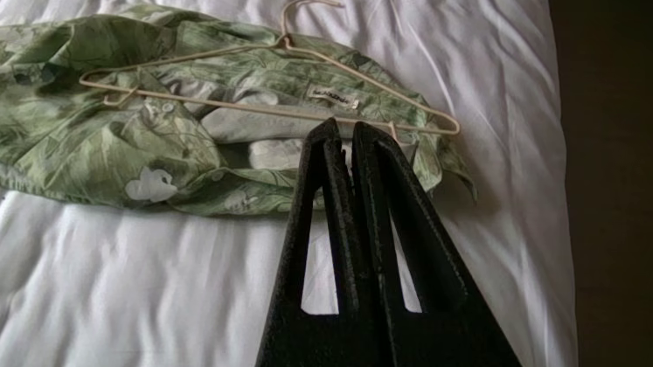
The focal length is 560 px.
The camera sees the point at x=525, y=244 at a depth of 56.7 cm.
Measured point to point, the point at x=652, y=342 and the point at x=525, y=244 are 80.7 cm apart.
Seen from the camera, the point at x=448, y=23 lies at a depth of 71.2 cm.
